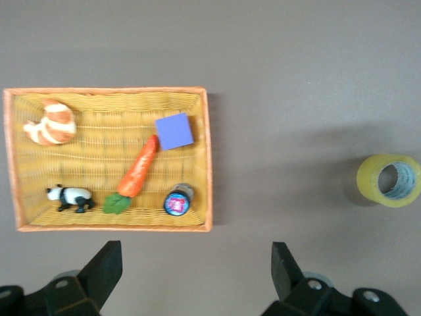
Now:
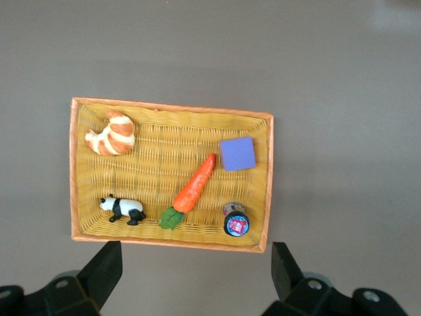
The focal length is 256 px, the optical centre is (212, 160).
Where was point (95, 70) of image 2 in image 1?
[32, 62]
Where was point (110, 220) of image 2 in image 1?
[59, 209]
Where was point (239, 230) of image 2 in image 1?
[178, 208]
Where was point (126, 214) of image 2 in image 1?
[73, 202]
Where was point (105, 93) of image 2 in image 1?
[45, 84]
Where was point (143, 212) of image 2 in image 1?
[92, 200]
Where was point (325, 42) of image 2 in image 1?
[262, 11]
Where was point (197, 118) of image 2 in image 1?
[132, 99]
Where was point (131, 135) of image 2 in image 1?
[70, 122]
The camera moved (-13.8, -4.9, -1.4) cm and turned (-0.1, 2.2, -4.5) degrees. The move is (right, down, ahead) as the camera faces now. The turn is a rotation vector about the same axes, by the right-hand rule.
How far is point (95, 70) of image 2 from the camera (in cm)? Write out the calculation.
In image 1: (32, 62)
Lens distortion: small
Without the rotation = (32, 62) rotated by (0.1, -2.2, 4.5) degrees = (25, 44)
Shift in x = 25 - 95 = -70 px
Pixels from centre = 25 - 212 = -187 px
Depth = (focal length * move right - pixels from centre * move ahead) / shift = (256 * (-13.8) - (-187) * (-1.4)) / (-70) = (-3532.8 - 261.8) / (-70) = -3794.6 / (-70) = 54.2 cm
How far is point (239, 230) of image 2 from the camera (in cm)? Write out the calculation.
In image 1: (178, 208)
Lens distortion: small
Without the rotation = (178, 208) rotated by (0.1, -2.2, 4.5) degrees = (164, 205)
Shift in x = 164 - 239 = -75 px
Pixels from centre = 164 - 212 = -48 px
Depth = (focal length * move right - pixels from centre * move ahead) / shift = (256 * (-13.8) - (-48) * (-1.4)) / (-75) = (-3532.8 - 67.2) / (-75) = -3600 / (-75) = 48.0 cm
